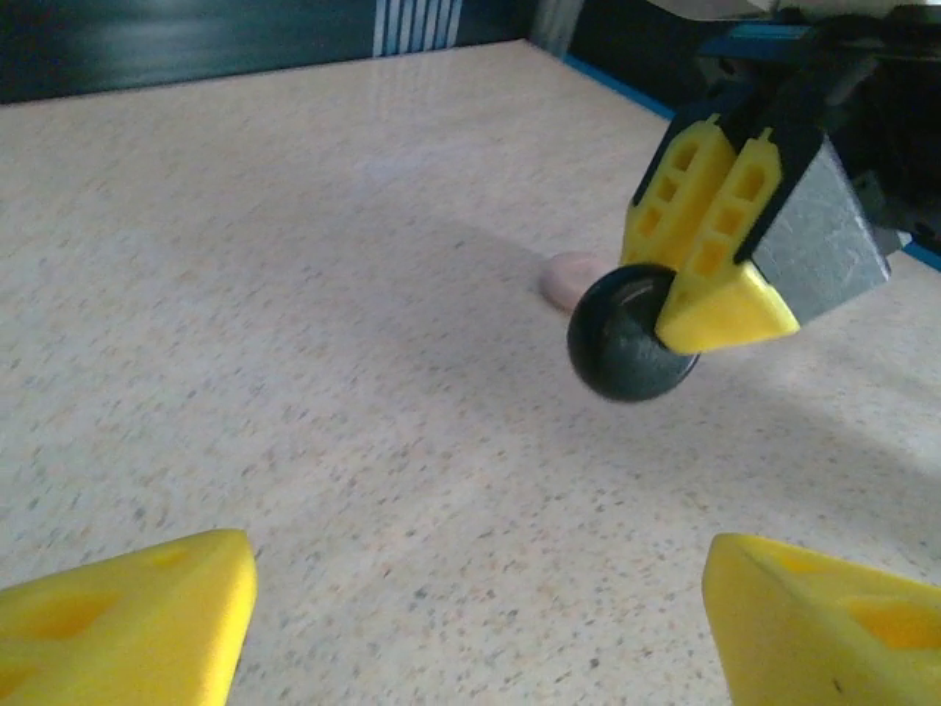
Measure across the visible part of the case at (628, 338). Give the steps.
True span ≈ 4.5 cm
Endpoints: (610, 272), (645, 400)
Span in pixels = √((645 - 610)² + (400 - 272)²) = 133 px
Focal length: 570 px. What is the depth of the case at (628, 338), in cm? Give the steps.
Depth = focal length × true span / span in pixels = 570 × 4.5 / 133 = 19.3 cm
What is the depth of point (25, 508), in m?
0.22
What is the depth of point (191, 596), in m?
0.08
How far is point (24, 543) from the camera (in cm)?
21.3
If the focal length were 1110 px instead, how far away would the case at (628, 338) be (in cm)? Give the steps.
Depth = focal length × true span / span in pixels = 1110 × 4.5 / 133 = 37.6 cm
